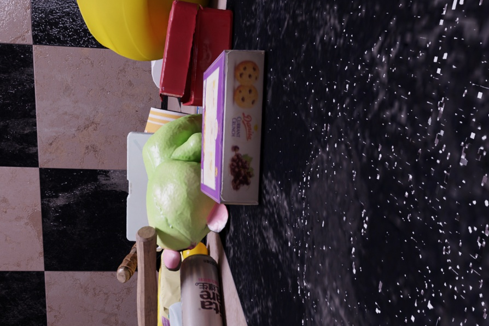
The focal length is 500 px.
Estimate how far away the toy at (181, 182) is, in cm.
69.0
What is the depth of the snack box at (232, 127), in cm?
53.1
